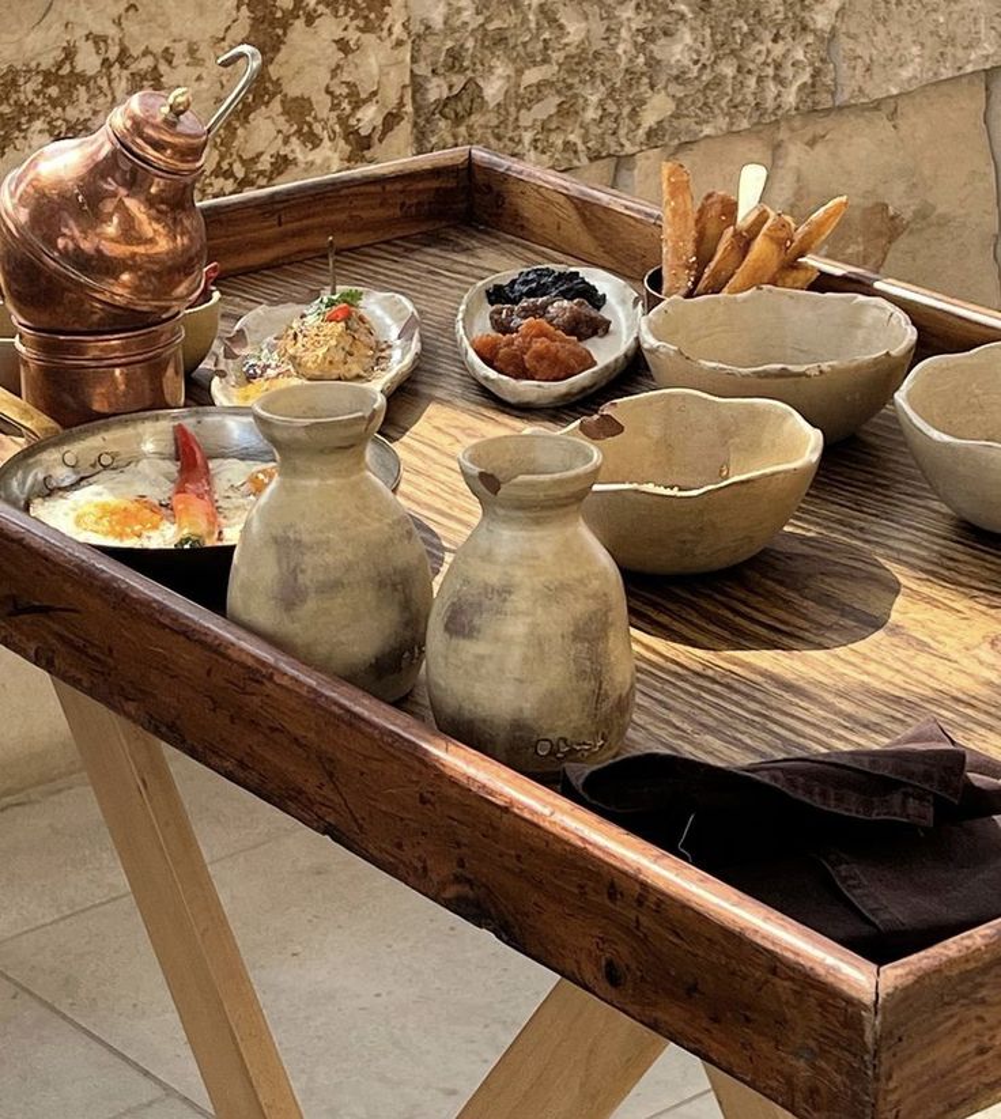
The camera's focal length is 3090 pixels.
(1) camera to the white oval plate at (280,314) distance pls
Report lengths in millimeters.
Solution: 1972
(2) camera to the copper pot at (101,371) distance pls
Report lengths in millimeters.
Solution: 1782
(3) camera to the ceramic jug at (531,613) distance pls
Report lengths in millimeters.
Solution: 1442
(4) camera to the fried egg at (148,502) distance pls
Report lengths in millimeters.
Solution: 1673
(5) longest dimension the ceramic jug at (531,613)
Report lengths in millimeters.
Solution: 160
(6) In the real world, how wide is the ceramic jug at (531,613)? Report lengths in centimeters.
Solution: 9.1
